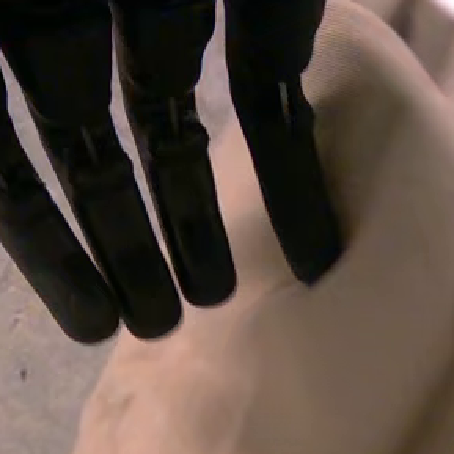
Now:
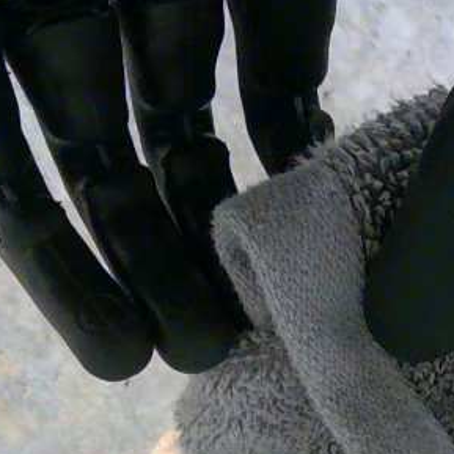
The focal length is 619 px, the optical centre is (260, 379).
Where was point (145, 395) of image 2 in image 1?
[52, 383]
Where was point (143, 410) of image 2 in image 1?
[58, 402]
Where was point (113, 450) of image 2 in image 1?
out of view
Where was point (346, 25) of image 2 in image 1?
out of view
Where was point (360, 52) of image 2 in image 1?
out of view
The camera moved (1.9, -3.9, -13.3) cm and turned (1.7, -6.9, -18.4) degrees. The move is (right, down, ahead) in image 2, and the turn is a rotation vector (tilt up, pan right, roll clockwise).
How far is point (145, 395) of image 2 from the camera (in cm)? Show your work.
Same point in image 1: (52, 383)
Lens distortion: small
With the camera's turn undone = (52, 383) rotated by (-1.7, 6.9, 18.4) degrees = (137, 349)
Disparity in y = 349 - 395 = -46 px
Pixels from centre = 349 - 379 = -30 px
Depth = (focal length * move down - pixels from centre * move ahead) / disparity = (619 * (-3.9) - (-30) * (-13.3)) / (-46) = (-2414.1 - 399) / (-46) = -2813.1 / (-46) = 61.2 cm
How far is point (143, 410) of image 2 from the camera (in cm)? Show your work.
Same point in image 1: (58, 402)
Lens distortion: small
With the camera's turn undone = (58, 402) rotated by (-1.7, 6.9, 18.4) degrees = (137, 368)
Disparity in y = 368 - 410 = -42 px
Pixels from centre = 368 - 379 = -11 px
Depth = (focal length * move down - pixels from centre * move ahead) / disparity = (619 * (-3.9) - (-11) * (-13.3)) / (-42) = (-2414.1 - 146.3) / (-42) = -2560.4 / (-42) = 61.0 cm
